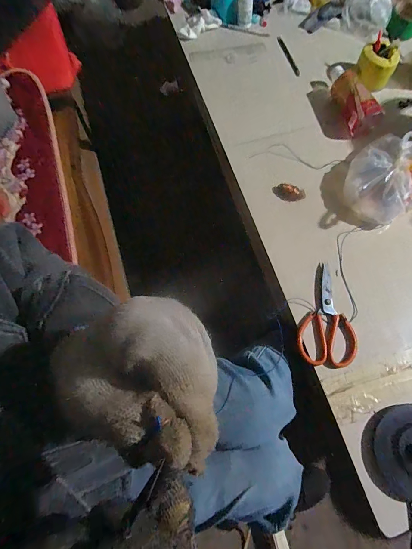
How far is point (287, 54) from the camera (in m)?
0.78
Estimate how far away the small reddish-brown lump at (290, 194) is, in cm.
64.2
